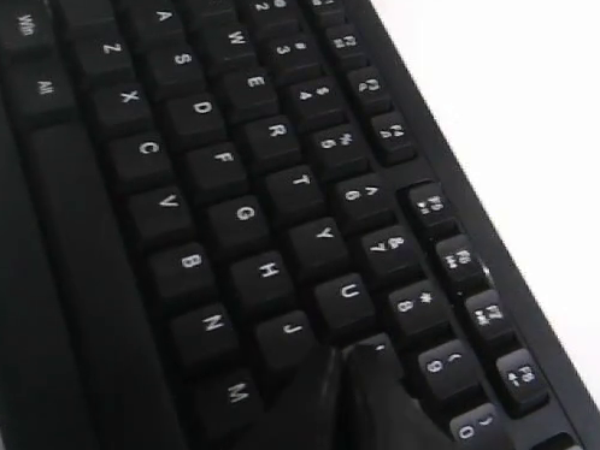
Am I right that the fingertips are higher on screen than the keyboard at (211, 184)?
Nope.

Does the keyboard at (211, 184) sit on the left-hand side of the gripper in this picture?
Yep

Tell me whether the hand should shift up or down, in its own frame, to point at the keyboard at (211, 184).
Go up.

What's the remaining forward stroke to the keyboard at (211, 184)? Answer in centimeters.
Still 6.6 centimeters.

